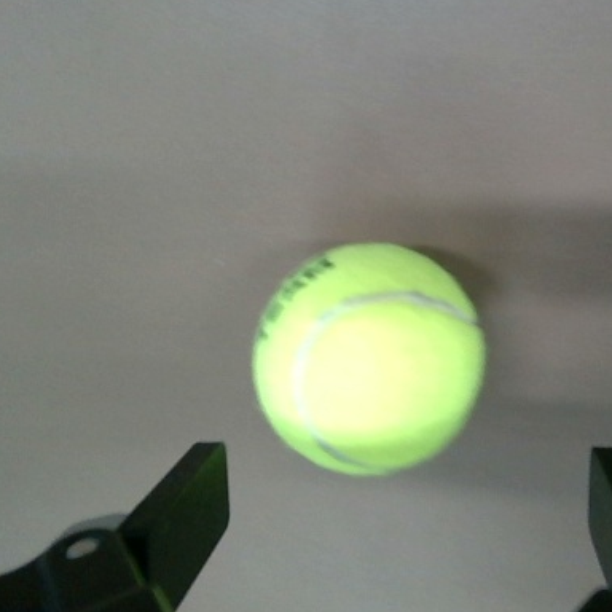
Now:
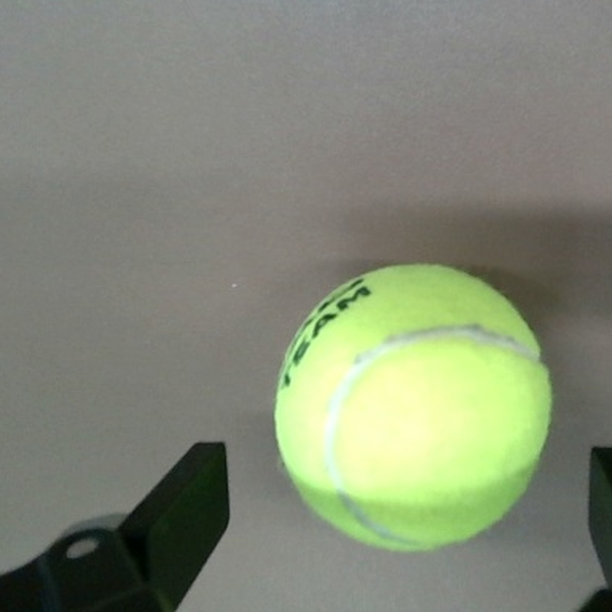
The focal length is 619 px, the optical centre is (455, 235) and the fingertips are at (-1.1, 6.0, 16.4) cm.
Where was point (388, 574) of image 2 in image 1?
[354, 512]
